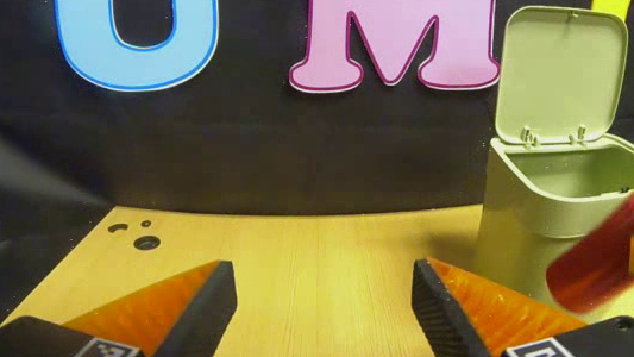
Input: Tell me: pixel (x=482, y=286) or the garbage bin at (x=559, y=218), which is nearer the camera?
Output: It's pixel (x=482, y=286).
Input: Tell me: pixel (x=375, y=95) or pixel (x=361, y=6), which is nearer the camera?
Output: It's pixel (x=361, y=6).
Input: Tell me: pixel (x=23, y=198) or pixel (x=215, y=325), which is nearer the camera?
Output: It's pixel (x=215, y=325).
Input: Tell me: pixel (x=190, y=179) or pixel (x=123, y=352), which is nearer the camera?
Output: It's pixel (x=123, y=352).
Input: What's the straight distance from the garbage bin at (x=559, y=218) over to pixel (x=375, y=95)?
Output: It comes to 37.7 cm.
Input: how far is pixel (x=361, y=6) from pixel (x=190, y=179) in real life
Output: Roughly 45.0 cm in a straight line.
